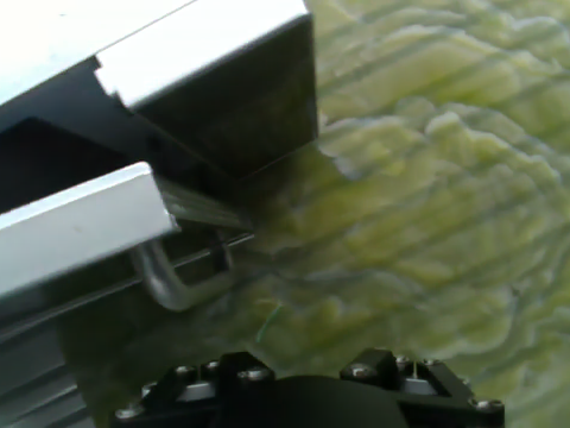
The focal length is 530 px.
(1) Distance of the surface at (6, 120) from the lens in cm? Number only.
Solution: 22.1
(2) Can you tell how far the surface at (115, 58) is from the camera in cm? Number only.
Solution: 20.2
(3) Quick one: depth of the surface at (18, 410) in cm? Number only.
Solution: 47.6
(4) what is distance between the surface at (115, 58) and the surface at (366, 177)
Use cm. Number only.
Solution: 29.1
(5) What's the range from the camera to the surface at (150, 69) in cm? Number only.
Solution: 20.1
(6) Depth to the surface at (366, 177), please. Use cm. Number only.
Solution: 46.0
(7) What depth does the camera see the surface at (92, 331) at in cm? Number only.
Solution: 47.2
